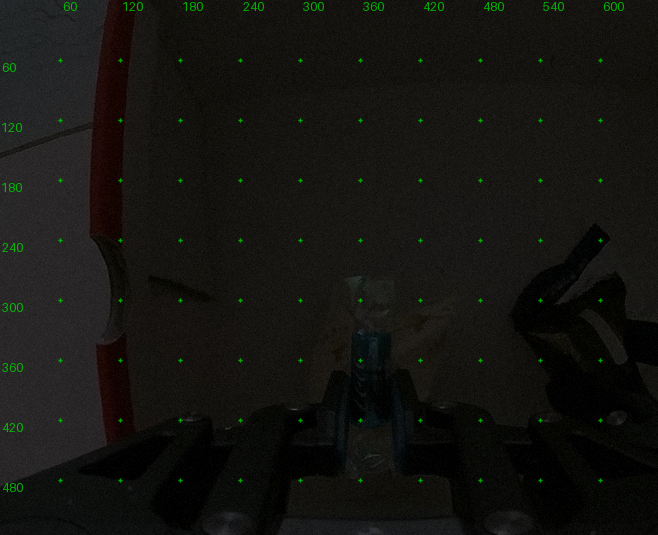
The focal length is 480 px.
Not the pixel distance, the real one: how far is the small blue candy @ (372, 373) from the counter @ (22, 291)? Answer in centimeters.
Taking depth into account, the small blue candy @ (372, 373) and the counter @ (22, 291) are 20.3 cm apart.
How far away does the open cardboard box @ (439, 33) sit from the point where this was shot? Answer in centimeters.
In camera coordinates, the open cardboard box @ (439, 33) has a depth of 18.7 cm.
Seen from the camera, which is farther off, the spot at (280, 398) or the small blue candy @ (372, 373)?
As for the spot at (280, 398) and the small blue candy @ (372, 373), the farther away is the spot at (280, 398).
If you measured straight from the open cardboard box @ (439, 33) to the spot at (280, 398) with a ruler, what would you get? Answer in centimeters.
Measured in 3D, the distance from the open cardboard box @ (439, 33) to the spot at (280, 398) is 17.7 cm.
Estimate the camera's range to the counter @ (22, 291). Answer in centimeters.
The distance from the camera to the counter @ (22, 291) is 22.6 cm.
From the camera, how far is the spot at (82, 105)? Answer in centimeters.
The spot at (82, 105) sits 23.8 cm from the camera.
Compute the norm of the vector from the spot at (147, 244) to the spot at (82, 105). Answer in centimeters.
A string stretched from the spot at (147, 244) to the spot at (82, 105) would measure 15.6 cm.
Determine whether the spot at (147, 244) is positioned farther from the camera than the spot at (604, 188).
No
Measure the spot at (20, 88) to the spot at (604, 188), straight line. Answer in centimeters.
A string stretched from the spot at (20, 88) to the spot at (604, 188) would measure 34.9 cm.
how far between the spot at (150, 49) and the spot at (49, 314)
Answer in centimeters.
The distance of the spot at (150, 49) from the spot at (49, 314) is about 15.4 cm.
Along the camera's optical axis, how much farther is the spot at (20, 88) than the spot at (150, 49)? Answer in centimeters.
From the camera, the spot at (20, 88) is more distant than the spot at (150, 49) by 9.7 cm.
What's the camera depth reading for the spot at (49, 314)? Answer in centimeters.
The camera is separated from the spot at (49, 314) by 22.4 cm.
